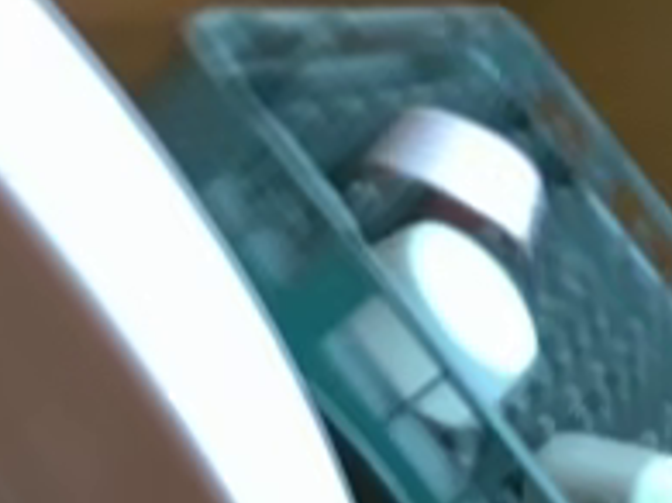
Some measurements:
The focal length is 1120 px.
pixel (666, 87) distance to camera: 41.8 in
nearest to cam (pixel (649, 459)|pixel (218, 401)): Pixel (218, 401)
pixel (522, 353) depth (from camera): 23.4 in
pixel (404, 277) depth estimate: 22.7 in
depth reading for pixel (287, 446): 3.0 in
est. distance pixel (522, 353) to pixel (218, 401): 21.2 in
